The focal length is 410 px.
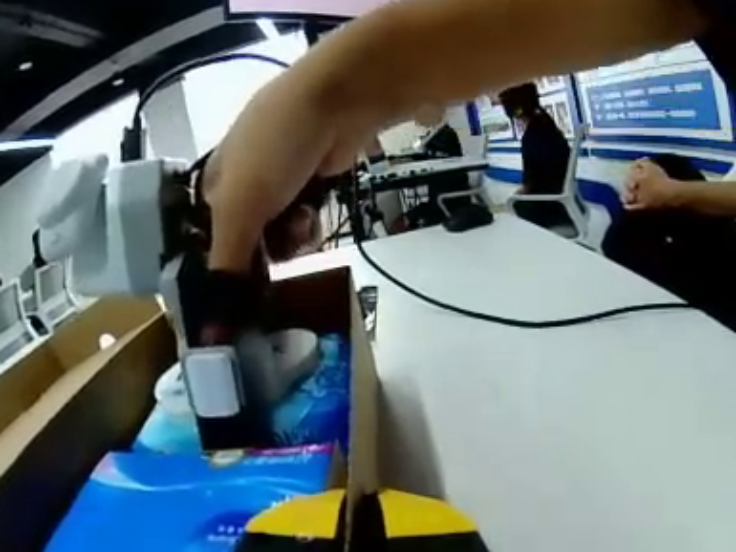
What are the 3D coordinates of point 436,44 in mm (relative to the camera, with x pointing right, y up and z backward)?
(27, 90, -136)

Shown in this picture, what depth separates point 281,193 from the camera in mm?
162

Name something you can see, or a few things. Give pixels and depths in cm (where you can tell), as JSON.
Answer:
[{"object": "black cable", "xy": [526, 323]}, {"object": "dark blue soft pack", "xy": [180, 522], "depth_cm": 12.0}, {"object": "white table", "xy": [649, 447], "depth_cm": 17.1}]

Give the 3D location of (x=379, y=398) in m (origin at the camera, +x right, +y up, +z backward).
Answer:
(0.009, -0.088, -0.283)

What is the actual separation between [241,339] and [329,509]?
0.329 feet

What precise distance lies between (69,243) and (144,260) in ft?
0.136

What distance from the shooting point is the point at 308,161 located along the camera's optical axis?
0.526 feet

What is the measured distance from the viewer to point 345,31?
0.457 ft

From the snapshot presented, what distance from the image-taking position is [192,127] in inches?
144.39

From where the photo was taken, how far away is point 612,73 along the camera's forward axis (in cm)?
234.2

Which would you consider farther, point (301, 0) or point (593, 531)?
point (301, 0)

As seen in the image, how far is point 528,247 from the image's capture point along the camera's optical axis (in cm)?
55.1

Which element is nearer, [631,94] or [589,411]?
[589,411]

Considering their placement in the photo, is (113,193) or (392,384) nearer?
(113,193)

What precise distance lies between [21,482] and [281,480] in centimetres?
12.6

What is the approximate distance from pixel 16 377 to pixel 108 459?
0.623ft

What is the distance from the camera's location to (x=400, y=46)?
13.7cm

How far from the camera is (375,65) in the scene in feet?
0.464
